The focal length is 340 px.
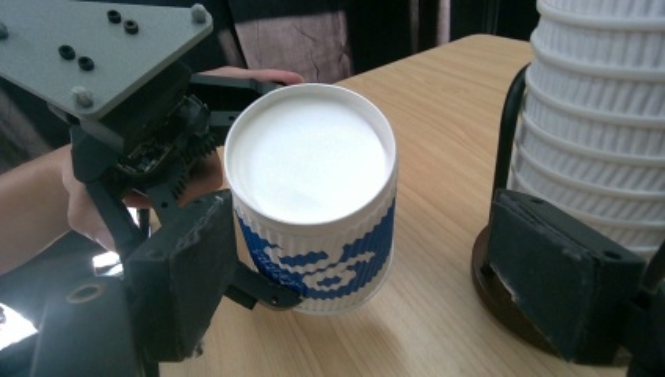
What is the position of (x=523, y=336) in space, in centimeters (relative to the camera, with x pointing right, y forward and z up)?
(10.6, 18.8, -8.3)

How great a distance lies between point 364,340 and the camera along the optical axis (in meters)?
0.207

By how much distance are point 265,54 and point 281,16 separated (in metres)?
0.135

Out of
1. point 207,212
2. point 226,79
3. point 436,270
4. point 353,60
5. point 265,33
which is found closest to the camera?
point 207,212

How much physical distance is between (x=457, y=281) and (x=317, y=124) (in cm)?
16.1

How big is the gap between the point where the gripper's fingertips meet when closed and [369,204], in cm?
0.5

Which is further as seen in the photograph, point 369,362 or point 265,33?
point 265,33

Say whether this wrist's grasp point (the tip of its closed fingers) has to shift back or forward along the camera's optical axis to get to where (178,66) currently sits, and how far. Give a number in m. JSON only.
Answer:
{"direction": "forward", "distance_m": 0.031}

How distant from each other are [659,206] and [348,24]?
130.0 cm

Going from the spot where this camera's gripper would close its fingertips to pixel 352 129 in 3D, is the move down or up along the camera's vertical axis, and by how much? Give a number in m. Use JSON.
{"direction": "up", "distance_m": 0.027}

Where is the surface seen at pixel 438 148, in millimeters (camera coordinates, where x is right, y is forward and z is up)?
(110, 352, 41)

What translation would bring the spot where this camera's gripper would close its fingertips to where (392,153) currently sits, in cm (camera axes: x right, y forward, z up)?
(1.2, 0.3, 1.8)

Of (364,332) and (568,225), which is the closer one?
(568,225)

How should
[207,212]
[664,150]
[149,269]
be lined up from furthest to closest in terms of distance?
[664,150]
[207,212]
[149,269]

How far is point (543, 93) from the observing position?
13.3 cm

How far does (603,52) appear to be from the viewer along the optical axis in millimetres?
108

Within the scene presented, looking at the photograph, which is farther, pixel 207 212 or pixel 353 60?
pixel 353 60

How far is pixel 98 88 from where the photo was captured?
113mm

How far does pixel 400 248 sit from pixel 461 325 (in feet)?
0.231

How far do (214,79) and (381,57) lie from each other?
1342mm

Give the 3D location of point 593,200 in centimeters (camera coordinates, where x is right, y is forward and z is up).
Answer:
(10.3, 13.3, -0.5)

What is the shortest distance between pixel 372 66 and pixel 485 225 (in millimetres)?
1268

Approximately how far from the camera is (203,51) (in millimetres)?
1100

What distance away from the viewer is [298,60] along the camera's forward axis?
49.71 inches

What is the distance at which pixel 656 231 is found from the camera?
130 mm

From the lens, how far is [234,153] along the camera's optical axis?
11.5 centimetres

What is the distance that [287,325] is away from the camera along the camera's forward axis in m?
0.224
